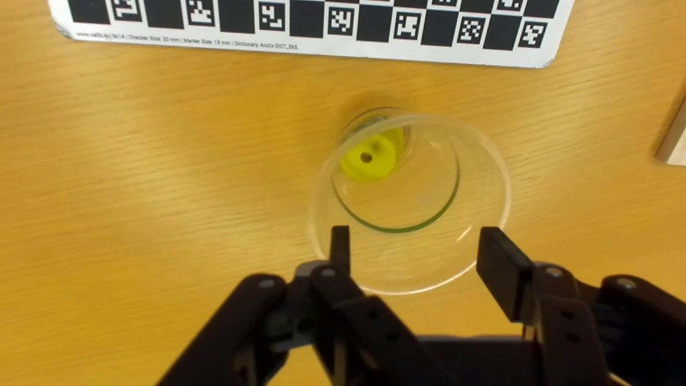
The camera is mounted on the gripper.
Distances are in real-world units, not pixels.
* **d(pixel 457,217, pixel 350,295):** 22.8 centimeters
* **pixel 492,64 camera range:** 25.2 centimeters
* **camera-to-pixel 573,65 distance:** 26.4 centimeters
